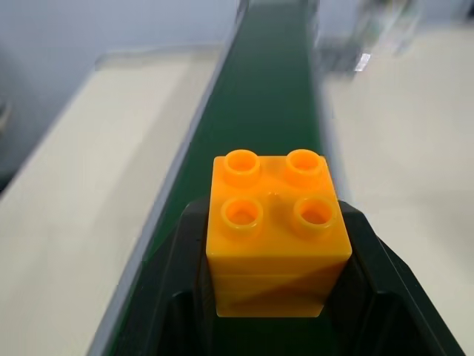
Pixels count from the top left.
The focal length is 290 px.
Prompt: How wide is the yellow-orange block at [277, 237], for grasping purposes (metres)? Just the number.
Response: 0.031

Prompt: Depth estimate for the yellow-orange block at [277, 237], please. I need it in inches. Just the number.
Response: 2.6

